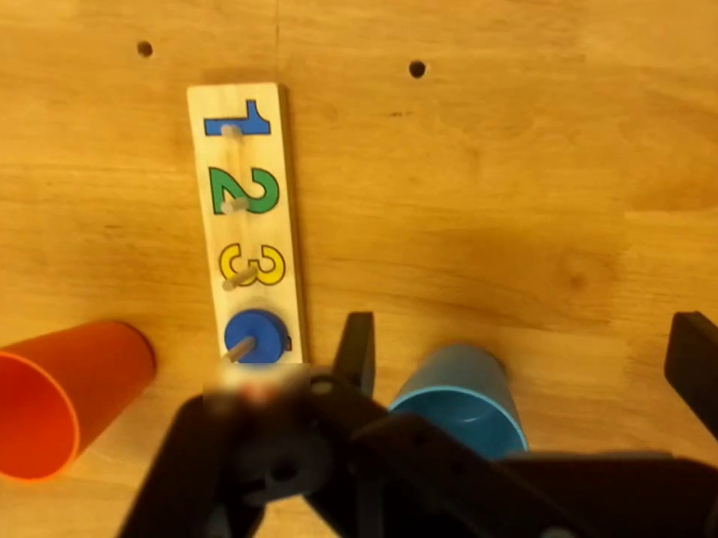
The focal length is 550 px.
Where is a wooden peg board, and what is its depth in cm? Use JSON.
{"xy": [246, 223], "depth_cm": 32.9}
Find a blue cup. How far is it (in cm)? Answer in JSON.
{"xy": [462, 388], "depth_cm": 26.3}
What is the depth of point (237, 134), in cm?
31.6
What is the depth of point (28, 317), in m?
0.378
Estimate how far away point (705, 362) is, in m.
0.141
